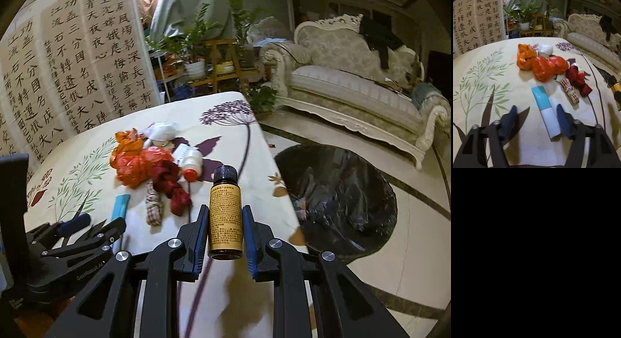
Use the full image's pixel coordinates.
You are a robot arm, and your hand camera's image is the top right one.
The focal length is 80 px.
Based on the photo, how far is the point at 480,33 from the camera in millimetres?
566

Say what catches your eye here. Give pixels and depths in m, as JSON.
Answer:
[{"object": "twisted red-and-cream checked ribbon", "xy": [570, 91], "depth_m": 0.135}, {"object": "flat teal-and-white tube", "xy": [545, 110], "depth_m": 0.119}]

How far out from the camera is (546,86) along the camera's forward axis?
0.16 metres

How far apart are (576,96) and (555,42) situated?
0.987 ft

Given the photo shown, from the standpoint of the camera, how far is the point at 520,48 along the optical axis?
0.585 ft

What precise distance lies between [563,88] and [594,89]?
8.5 cm

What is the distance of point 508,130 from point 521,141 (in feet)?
0.14

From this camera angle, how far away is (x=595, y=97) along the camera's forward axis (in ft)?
0.46

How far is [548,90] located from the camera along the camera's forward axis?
6.00 inches

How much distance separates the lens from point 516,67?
0.20m

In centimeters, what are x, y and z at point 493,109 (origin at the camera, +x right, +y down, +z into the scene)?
(-7.9, 4.5, 12.2)

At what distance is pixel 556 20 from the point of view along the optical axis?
1187 millimetres

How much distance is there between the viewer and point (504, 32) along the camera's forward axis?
81.3 cm

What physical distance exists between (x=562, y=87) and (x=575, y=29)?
212.6 centimetres

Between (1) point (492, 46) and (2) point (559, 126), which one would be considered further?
(1) point (492, 46)

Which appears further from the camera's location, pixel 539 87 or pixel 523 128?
pixel 539 87

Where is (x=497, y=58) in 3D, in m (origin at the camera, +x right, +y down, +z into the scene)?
(-0.131, -0.084, 0.230)

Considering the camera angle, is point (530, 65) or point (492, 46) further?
point (492, 46)
